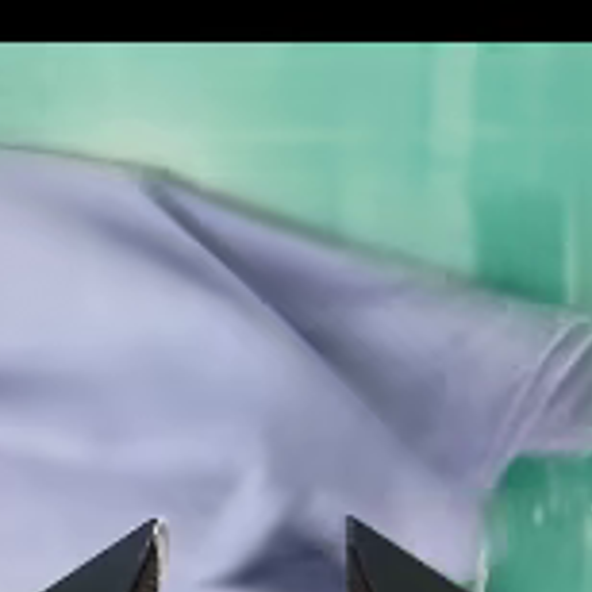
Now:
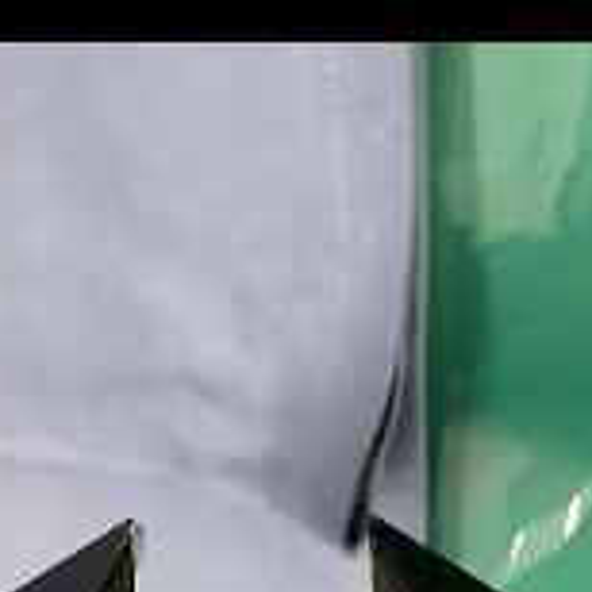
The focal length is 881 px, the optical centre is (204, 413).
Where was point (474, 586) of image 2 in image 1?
on the gripper
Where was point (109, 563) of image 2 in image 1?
on the gripper
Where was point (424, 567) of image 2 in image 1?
on the gripper
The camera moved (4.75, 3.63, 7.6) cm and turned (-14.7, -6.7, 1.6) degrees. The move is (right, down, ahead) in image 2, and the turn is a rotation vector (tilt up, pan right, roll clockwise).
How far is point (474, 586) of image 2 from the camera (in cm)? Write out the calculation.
Same point in image 1: it moves with the camera, so can't triangulate
Estimated depth ≈ 13.8 cm
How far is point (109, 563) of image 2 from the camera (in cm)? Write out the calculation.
Same point in image 1: it moves with the camera, so can't triangulate
Estimated depth ≈ 14.2 cm
